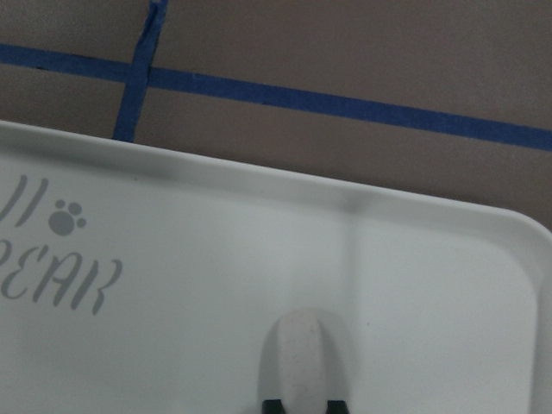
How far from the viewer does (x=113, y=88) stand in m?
0.19

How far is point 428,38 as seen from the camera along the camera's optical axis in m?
0.19

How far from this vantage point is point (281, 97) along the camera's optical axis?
187 millimetres

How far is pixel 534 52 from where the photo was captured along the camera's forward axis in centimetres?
19.0

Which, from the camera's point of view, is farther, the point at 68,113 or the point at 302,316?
the point at 68,113

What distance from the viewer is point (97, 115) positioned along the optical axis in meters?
0.18

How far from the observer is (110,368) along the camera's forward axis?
16.4 centimetres

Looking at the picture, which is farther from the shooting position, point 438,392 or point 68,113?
point 68,113

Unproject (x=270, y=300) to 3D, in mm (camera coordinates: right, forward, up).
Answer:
(-3, 169, -38)

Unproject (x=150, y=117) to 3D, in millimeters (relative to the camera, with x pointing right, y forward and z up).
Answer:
(-58, 185, 42)

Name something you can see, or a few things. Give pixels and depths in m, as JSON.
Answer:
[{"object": "spoon", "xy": [298, 358], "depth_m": 0.158}]

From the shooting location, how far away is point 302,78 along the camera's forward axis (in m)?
0.19

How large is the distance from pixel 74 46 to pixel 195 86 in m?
0.06

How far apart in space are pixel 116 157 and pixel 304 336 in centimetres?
10.9

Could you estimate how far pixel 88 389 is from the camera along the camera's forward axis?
0.16 metres

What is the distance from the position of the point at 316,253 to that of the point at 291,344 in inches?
1.52

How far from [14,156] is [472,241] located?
20.4cm
